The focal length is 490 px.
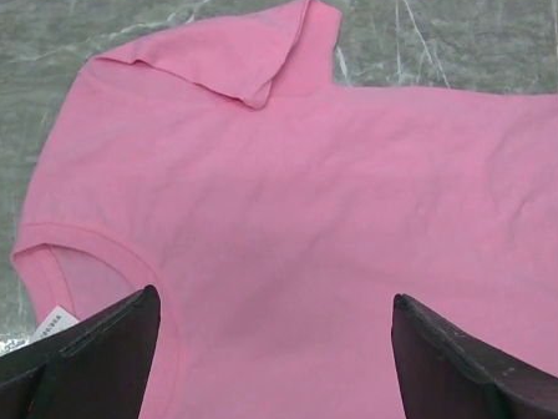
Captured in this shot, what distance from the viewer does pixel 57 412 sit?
0.282 ft

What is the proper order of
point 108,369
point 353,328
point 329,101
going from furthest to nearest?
point 329,101
point 353,328
point 108,369

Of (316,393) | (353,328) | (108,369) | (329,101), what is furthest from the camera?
(329,101)

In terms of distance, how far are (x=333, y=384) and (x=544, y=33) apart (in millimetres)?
470

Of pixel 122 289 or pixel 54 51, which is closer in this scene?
pixel 122 289

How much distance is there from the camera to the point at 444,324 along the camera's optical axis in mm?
113

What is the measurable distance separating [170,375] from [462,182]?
0.308 meters

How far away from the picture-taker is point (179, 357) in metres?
0.340

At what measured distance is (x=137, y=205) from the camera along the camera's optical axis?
1.220 feet

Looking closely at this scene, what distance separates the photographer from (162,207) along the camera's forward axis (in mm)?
376

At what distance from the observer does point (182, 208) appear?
379 millimetres

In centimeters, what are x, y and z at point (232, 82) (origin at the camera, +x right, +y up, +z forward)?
(-4.0, 10.8, 43.0)

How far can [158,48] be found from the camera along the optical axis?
0.425 meters

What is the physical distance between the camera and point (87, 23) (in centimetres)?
41.9

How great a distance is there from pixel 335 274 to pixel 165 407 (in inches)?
6.35

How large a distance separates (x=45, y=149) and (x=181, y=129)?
102mm

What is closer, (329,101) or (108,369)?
(108,369)

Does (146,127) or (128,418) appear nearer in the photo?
(128,418)

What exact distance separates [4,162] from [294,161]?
220 millimetres

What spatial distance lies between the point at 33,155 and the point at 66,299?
11.3cm

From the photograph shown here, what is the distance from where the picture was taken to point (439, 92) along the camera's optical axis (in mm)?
484

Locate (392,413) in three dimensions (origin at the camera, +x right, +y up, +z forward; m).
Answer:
(0.088, -0.157, 0.362)

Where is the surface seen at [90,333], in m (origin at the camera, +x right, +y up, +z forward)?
(-0.041, -0.027, 0.105)
